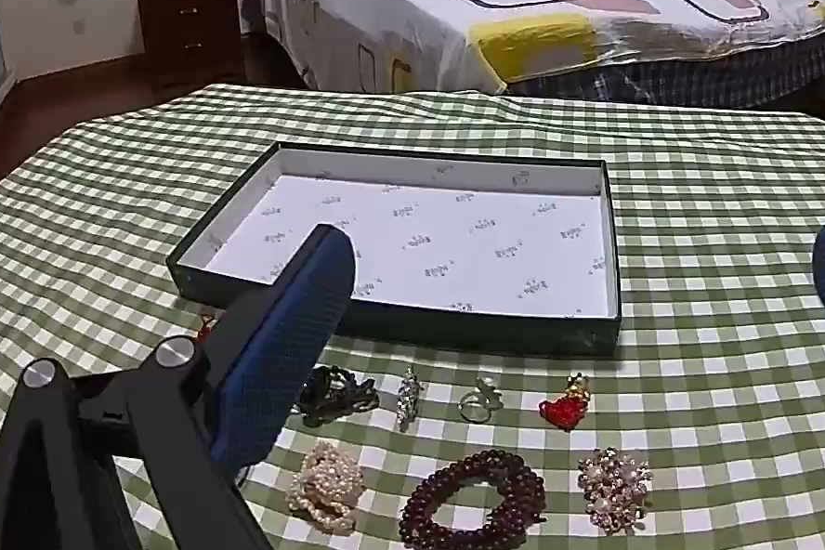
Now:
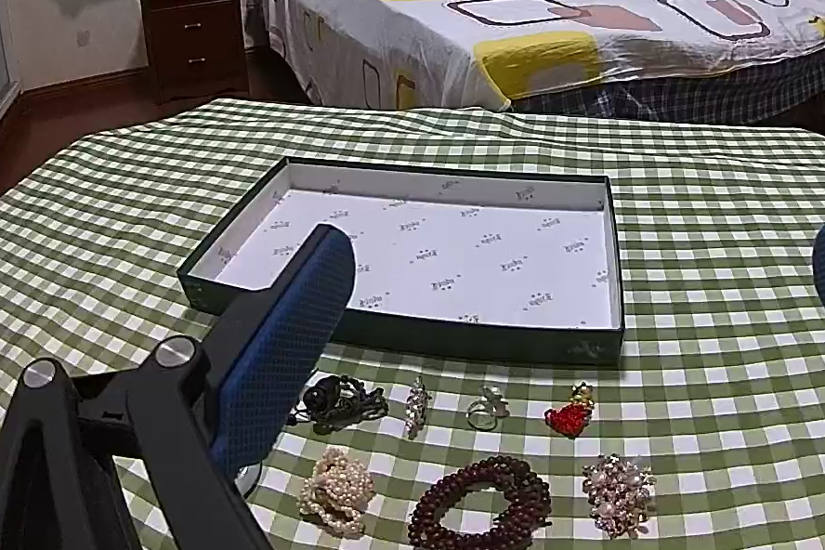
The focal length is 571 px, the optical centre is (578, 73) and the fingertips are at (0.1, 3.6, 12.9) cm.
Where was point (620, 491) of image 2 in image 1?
[617, 486]
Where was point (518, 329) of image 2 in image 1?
[513, 318]
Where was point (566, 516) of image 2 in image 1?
[561, 512]
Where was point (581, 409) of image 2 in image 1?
[576, 400]
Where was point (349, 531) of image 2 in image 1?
[339, 528]
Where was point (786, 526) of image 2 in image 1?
[786, 522]
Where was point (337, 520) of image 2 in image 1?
[327, 516]
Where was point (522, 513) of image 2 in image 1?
[516, 509]
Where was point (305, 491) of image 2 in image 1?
[293, 485]
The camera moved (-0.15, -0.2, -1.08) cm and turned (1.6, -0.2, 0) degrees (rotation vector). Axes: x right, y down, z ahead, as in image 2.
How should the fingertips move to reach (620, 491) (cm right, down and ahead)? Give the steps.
Match in image 1: (617, 486)
Lens distortion: too large to triangulate
Depth ≈ 23.4 cm
Right of the camera ≈ 2.2 cm
Down from the camera ≈ 21.5 cm
Offset = (right, down, depth) − fingertips = (2.2, 21.5, 23.4) − (0.1, 3.6, 12.9) = (2.1, 17.9, 10.5) cm
Is that point where the fingertips would close? no
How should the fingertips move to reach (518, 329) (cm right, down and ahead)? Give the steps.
Match in image 1: (513, 318)
Lens distortion: too large to triangulate
Depth ≈ 32.8 cm
Right of the camera ≈ -3.7 cm
Down from the camera ≈ 15.9 cm
Offset = (right, down, depth) − fingertips = (-3.7, 15.9, 32.8) − (0.1, 3.6, 12.9) = (-3.8, 12.3, 19.9) cm
Is that point where the fingertips would close? no
